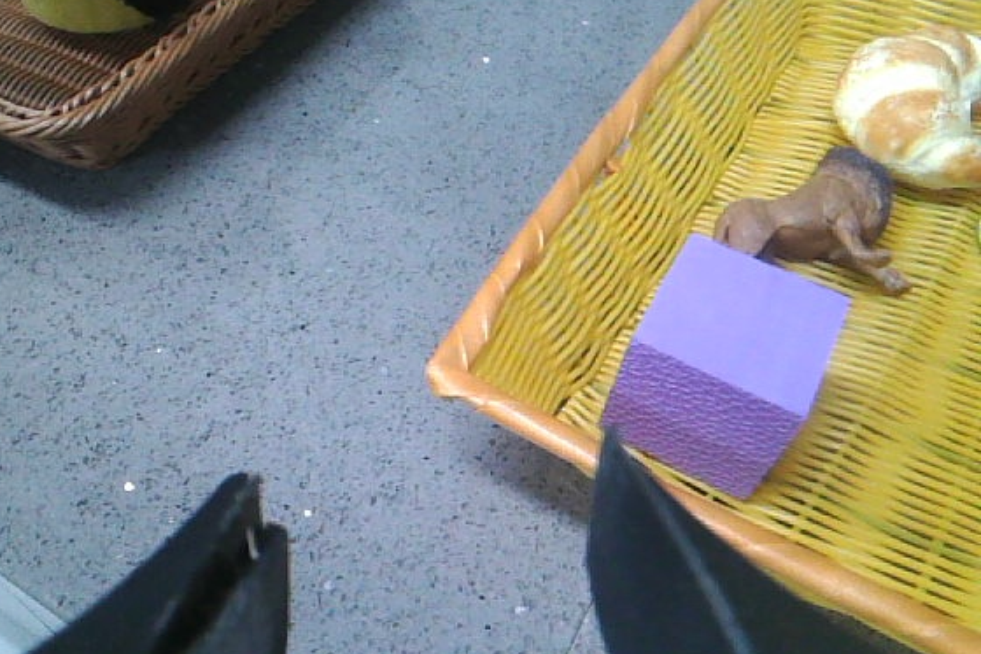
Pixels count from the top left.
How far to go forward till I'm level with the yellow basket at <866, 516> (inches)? 6.8 in ahead.
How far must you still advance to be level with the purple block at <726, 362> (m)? 0.165 m.
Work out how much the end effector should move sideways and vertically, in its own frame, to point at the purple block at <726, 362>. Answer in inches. The in-plane displacement from the gripper axis to the purple block at <726, 362> amounts to 3.9 in to the right and 2.0 in down.
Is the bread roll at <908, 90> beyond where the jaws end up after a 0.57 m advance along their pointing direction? no
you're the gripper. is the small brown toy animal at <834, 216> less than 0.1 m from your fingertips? no
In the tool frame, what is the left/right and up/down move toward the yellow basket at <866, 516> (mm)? To line the gripper up with the yellow basket at <866, 516> in its own frame, it should move 161 mm to the right and 117 mm down.
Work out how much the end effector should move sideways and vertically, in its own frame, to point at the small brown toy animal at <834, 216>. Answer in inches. Move 7.0 in to the right and 1.2 in down.
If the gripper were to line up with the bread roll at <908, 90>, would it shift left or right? It's right for the bread roll at <908, 90>.
